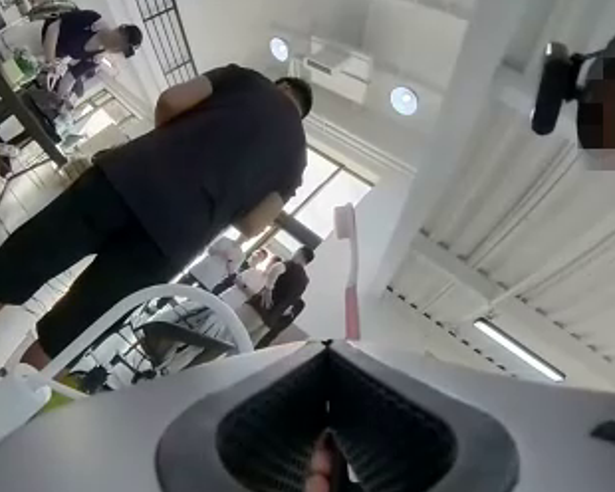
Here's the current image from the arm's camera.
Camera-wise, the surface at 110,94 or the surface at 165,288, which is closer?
the surface at 165,288
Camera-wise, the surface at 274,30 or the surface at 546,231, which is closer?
the surface at 546,231
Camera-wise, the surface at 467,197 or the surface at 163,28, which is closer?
the surface at 467,197
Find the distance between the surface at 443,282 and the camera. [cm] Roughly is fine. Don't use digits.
three hundred thirty-six centimetres
